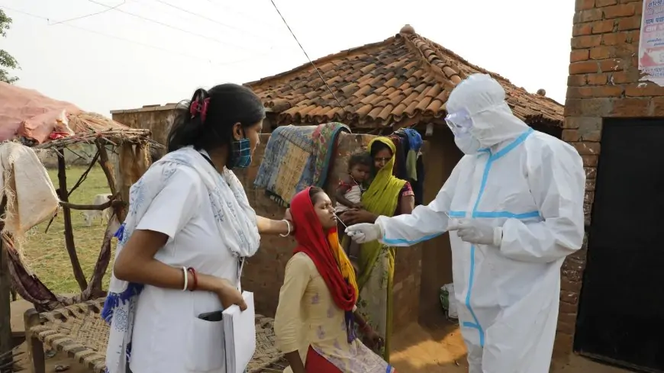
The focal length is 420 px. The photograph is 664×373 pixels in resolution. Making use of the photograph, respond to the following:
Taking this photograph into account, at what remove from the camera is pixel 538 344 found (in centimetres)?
190

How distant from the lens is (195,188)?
1479mm

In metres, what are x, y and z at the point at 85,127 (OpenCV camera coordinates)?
(-2.29, -0.54, 3.93)

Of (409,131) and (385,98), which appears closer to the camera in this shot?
(409,131)

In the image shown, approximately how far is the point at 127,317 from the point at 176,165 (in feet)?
1.94

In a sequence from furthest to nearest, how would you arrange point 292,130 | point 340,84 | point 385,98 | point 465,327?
point 340,84 > point 385,98 > point 292,130 > point 465,327

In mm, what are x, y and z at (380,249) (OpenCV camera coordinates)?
(391, 511, 3430)

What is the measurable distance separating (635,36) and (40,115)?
499 centimetres

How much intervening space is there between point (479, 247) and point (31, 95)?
4.03 m

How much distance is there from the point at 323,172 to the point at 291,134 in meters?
0.56

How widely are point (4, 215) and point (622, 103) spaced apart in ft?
17.1

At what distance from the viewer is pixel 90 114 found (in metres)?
4.21

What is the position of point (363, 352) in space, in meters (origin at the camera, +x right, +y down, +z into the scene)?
(0.20, 1.04, 2.66)

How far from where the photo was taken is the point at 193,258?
4.92ft

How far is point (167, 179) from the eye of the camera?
1.46 metres

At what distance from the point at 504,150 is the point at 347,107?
423 cm

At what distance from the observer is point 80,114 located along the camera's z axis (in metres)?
4.10

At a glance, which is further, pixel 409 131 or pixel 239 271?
pixel 409 131

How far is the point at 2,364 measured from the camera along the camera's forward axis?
396cm

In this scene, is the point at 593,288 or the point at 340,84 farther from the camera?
the point at 340,84

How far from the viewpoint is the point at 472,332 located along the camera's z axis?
2094 millimetres

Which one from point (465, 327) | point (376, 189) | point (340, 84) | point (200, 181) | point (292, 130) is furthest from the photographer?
point (340, 84)

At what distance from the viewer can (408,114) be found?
5.27 metres
